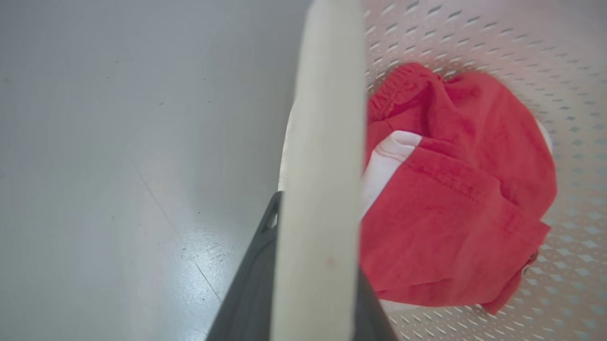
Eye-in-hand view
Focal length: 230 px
The surface at [194, 43] appears at a camera distance of 20.5cm.
The surface at [202, 133] sits deeper in the scene than the surface at [452, 92], by 5.3cm.
The surface at [423, 223] lies at a distance from the surface at [202, 133] of about 18.8cm.
Measured point to point, the surface at [157, 70] and the surface at [197, 59] are 3.6cm apart.
